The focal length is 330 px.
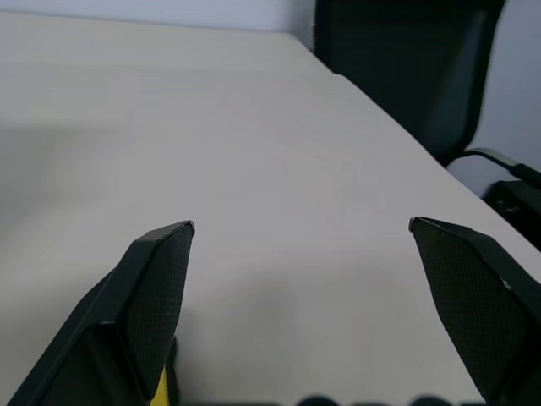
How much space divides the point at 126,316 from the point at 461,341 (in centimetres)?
7.5

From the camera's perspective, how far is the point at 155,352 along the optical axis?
73mm

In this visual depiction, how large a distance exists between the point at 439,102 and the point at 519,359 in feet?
2.94

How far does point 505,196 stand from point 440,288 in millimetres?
1041

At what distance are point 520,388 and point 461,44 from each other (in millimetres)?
929

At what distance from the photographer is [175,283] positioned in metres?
0.09

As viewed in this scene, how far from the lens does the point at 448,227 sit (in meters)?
0.09

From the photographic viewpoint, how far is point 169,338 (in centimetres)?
8.3

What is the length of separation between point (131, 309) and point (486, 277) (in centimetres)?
7.2

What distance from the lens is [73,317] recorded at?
0.197 ft

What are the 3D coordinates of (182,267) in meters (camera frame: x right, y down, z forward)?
(-0.024, 0.018, 0.094)

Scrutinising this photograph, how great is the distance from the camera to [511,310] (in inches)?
2.45

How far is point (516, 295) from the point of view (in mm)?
61

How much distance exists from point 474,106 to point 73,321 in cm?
99.7

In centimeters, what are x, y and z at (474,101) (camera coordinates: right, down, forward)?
(52.7, -25.4, 83.5)

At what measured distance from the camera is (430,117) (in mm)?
829

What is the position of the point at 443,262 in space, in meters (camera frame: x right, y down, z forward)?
(0.046, 0.016, 0.085)

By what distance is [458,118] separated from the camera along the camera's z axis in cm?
84.3
